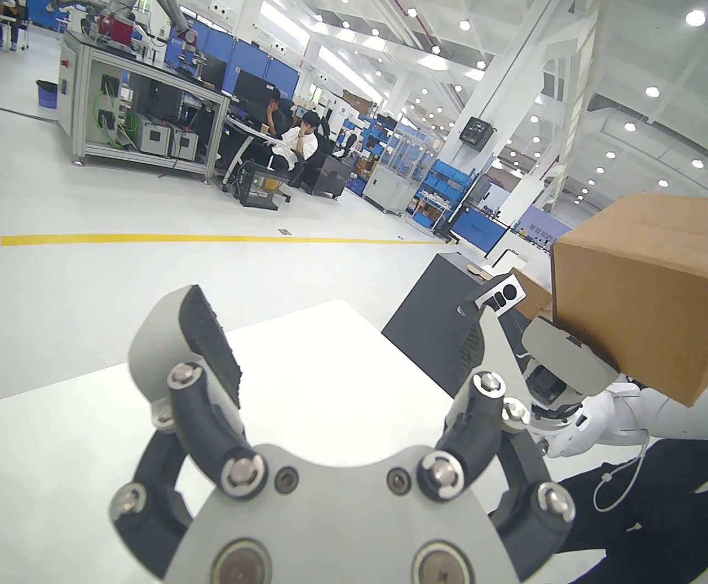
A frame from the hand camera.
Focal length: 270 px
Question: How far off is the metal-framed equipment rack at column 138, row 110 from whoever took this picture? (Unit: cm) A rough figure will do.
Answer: Approx. 237 centimetres

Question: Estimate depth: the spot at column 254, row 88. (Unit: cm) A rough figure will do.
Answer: Approx. 249 centimetres

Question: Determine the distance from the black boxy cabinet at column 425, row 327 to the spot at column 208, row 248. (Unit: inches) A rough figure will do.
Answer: Approx. 66 inches

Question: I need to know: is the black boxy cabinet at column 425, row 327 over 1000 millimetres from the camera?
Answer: Yes

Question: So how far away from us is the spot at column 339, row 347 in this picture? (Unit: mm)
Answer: Approx. 765 millimetres

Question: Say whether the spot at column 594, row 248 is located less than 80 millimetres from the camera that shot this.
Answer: No

